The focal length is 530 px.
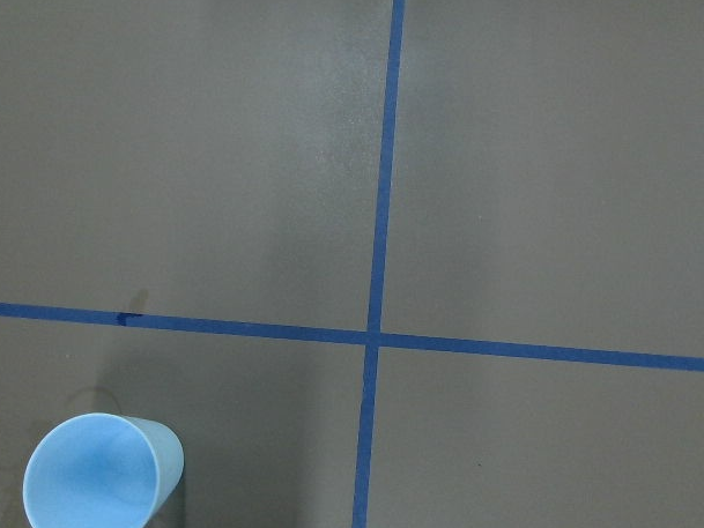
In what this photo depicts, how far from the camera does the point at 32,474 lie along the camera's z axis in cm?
30.6

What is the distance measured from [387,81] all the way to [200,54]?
0.159 metres

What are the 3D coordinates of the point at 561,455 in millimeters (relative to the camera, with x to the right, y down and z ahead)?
(151, 138, 385)

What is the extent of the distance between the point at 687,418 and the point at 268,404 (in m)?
0.307

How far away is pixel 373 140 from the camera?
1.421ft

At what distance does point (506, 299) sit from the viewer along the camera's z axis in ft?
1.338

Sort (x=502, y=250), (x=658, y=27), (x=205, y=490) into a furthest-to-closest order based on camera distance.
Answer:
(x=658, y=27) > (x=502, y=250) > (x=205, y=490)

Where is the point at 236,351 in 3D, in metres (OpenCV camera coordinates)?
(-0.086, 0.065, 0.397)

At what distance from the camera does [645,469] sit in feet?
1.259

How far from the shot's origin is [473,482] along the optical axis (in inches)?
14.98

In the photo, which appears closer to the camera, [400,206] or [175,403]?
[175,403]

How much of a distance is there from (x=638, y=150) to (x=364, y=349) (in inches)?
10.87

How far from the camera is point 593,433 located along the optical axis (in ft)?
1.274

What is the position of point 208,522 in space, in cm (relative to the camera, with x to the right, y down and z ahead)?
(-10.0, 18.1, 37.4)

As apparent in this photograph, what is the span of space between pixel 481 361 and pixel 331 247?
0.466 ft

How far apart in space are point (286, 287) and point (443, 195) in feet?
0.471

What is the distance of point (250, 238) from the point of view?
0.415m

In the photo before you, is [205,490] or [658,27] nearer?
[205,490]

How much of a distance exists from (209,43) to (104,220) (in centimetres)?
17.2

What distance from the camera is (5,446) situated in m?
0.383

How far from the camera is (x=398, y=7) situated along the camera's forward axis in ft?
1.508

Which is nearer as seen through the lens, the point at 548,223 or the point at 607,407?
the point at 607,407

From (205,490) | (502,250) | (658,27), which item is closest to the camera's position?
(205,490)
